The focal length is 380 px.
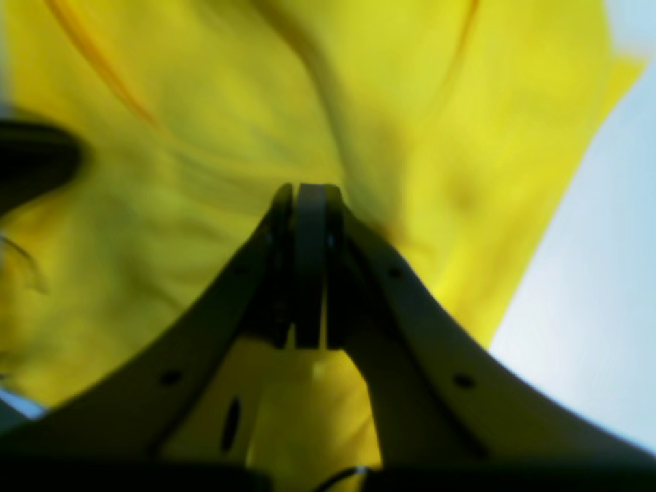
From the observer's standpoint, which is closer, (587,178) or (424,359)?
(424,359)

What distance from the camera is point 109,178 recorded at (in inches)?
5.99

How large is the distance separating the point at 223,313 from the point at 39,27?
16.9 centimetres

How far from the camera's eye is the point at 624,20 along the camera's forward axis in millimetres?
125

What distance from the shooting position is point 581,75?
0.13 m

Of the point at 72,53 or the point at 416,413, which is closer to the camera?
the point at 416,413

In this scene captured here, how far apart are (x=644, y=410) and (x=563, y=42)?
13.9cm

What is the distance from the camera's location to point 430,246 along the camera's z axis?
136mm

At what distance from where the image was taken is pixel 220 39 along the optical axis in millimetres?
144

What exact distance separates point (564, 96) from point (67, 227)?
0.20m

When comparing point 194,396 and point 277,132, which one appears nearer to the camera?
point 194,396

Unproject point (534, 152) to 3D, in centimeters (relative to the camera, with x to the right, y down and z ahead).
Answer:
(7.5, -3.4, 13.8)

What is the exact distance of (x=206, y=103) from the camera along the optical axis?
0.14 m

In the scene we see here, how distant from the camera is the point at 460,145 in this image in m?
0.14

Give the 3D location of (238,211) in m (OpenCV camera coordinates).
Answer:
(-0.035, -0.013, 0.146)

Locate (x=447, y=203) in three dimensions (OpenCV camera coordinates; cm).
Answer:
(4.2, -1.5, 13.5)

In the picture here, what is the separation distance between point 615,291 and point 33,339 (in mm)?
250

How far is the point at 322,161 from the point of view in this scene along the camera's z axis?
13.7cm

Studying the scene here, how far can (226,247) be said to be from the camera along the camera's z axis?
0.486 feet

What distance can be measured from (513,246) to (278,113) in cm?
10.1

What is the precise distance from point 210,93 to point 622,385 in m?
0.19
